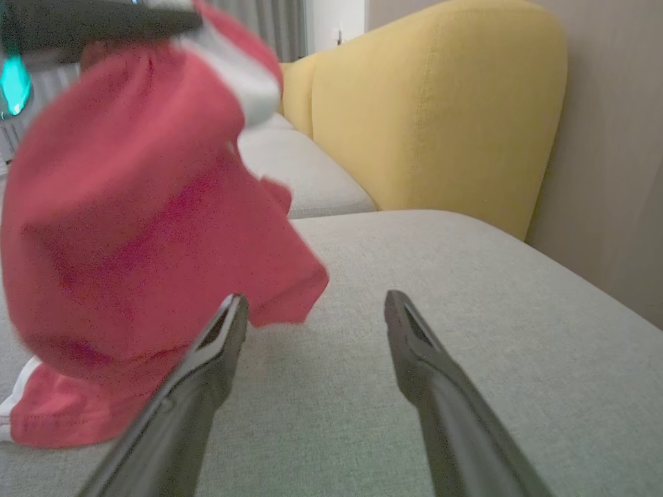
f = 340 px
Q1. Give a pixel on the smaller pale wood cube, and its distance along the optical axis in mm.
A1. Smaller pale wood cube not found.

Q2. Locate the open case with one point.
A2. Not visible.

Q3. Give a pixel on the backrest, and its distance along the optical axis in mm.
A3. (442,110), 615mm

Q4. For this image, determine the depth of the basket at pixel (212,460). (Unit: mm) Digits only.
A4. No basket in view.

